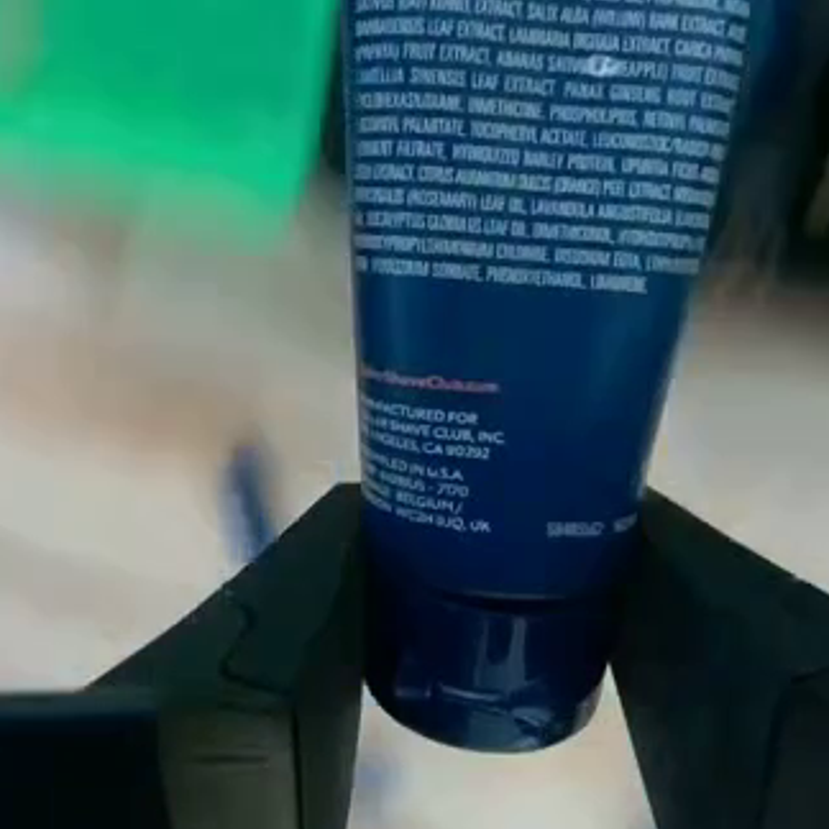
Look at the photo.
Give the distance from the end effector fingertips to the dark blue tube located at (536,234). Around 5.2cm to the dark blue tube located at (536,234).
